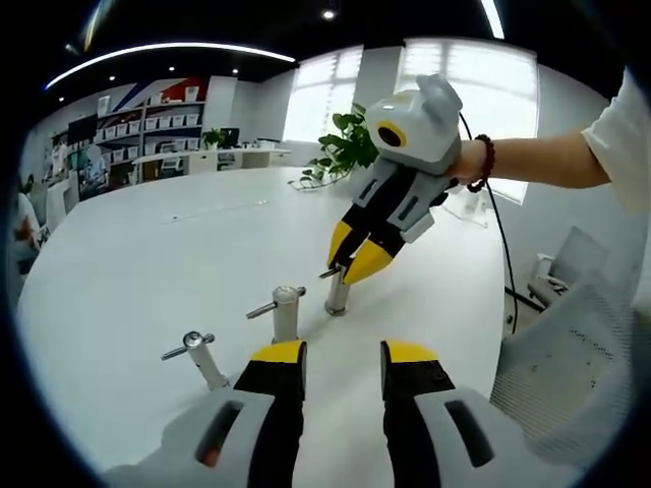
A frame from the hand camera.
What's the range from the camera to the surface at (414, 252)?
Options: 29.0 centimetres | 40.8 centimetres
40.8 centimetres

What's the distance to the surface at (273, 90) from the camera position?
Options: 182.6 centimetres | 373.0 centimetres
373.0 centimetres

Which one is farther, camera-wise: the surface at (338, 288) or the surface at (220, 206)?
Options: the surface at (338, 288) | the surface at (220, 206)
the surface at (220, 206)

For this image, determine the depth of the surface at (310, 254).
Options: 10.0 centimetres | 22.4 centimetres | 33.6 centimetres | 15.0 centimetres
33.6 centimetres

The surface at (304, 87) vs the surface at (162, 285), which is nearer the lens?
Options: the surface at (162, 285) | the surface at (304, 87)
the surface at (162, 285)

